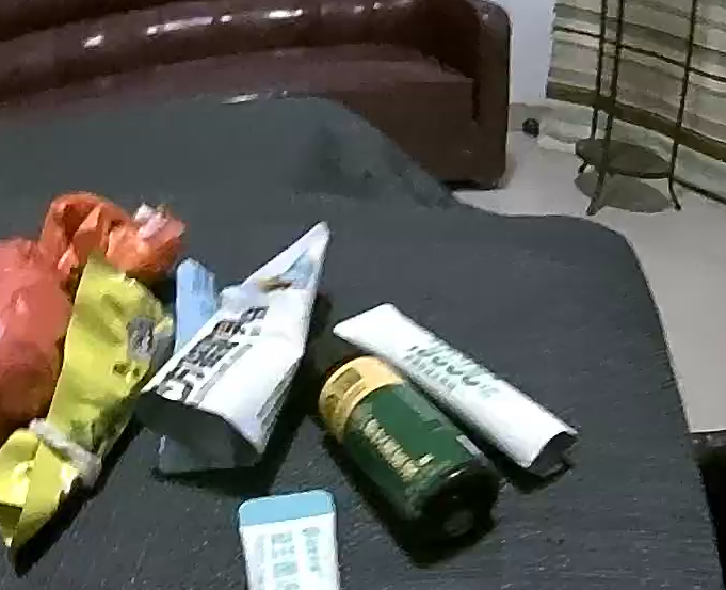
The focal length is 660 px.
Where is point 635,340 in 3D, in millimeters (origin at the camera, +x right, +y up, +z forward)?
(94, -12, 213)

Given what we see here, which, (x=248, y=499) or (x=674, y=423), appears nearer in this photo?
(x=248, y=499)

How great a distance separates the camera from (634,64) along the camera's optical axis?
1827mm

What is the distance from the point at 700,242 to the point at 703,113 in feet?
1.48

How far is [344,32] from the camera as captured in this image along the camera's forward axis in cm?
193.5

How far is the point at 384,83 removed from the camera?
1632mm

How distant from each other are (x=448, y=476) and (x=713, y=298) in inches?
58.70

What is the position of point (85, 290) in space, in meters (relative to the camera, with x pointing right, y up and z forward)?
(-0.079, 0.004, 0.177)

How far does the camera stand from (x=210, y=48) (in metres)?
1.88

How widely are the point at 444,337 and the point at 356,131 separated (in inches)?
12.47

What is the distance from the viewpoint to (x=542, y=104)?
2218 millimetres

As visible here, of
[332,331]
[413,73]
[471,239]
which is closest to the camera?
[332,331]

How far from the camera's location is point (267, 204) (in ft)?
1.02

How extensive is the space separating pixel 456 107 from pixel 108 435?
1.65 metres

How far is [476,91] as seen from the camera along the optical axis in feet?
5.50

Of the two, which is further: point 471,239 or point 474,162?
point 474,162

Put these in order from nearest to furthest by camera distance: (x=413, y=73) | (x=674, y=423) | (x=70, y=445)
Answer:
(x=70, y=445), (x=674, y=423), (x=413, y=73)

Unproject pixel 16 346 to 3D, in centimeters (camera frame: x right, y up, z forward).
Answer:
(-9.3, -1.0, 15.9)

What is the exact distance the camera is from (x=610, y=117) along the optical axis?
1.80 metres

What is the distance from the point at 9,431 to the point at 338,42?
197.6 cm

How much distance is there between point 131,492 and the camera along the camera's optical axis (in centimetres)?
15.9

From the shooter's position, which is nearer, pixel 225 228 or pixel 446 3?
pixel 225 228

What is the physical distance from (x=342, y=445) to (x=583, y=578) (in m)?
0.07
